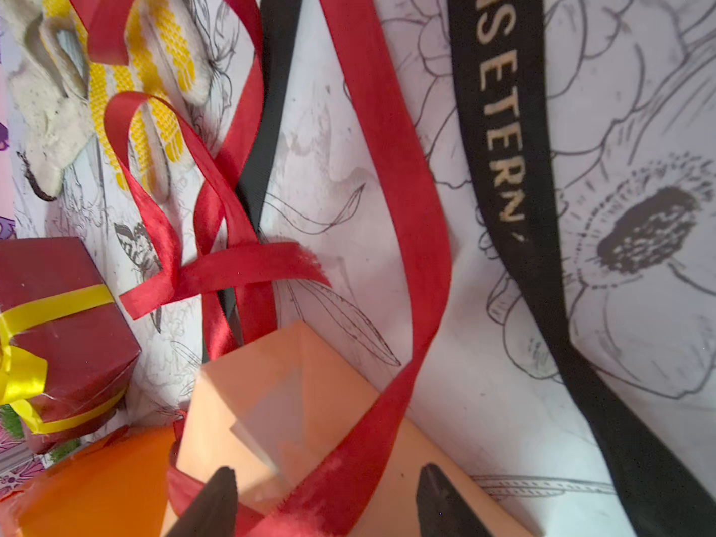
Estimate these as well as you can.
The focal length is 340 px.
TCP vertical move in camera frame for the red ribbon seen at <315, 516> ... Down
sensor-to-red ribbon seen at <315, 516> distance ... 10 cm
